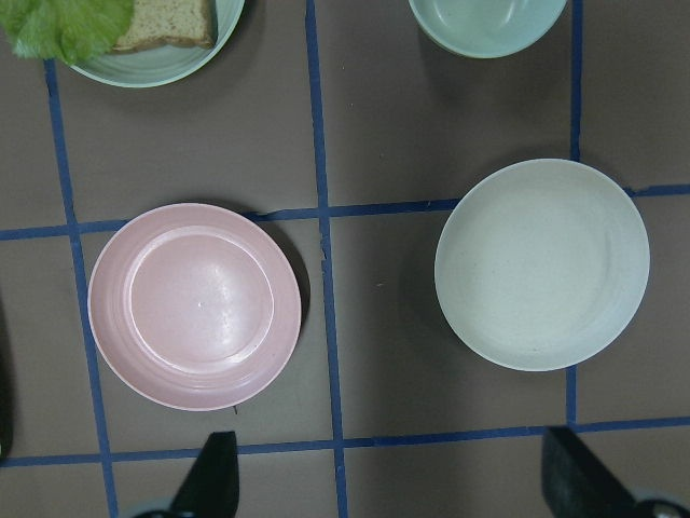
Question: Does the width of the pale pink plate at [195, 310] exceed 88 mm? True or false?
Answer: true

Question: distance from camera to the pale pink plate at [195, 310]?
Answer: roughly 50.1 cm

